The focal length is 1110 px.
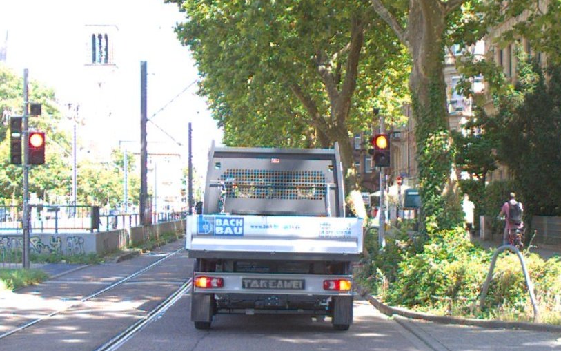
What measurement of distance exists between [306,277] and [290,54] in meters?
20.3

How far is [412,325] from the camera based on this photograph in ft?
47.8

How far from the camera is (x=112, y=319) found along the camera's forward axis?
50.2 ft

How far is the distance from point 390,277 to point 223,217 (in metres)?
7.51

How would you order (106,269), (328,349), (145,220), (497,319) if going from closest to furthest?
(328,349) < (497,319) < (106,269) < (145,220)

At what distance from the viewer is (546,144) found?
35.2 metres

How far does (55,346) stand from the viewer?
12.3m

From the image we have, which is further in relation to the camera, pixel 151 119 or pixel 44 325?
pixel 151 119

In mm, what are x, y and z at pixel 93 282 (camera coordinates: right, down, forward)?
(-3811, 2090, 22683)

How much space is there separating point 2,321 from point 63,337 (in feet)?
7.38

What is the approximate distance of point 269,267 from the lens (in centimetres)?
1551

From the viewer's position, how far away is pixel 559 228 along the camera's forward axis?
38.1 m

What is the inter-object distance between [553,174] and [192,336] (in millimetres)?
23870

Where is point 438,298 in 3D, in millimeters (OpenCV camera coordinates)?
(2241, 1662, 15728)

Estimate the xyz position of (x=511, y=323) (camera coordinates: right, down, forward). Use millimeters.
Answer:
(2873, 1752, 13788)

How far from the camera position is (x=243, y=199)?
1541 centimetres

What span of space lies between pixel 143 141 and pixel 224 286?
32.3 meters

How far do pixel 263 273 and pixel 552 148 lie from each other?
21637mm

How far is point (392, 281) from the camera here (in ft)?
64.8

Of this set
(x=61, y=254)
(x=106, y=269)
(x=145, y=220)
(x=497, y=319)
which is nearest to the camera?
(x=497, y=319)

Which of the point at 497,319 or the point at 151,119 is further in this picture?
the point at 151,119

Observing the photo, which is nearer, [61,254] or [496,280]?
[496,280]

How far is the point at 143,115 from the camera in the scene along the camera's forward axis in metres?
45.2
